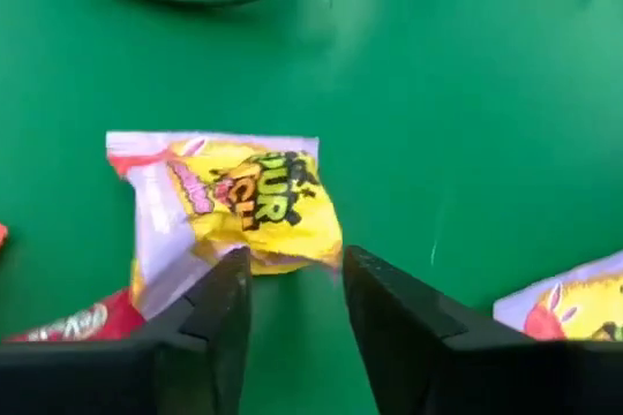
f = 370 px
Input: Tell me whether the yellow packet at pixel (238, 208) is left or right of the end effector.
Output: Left
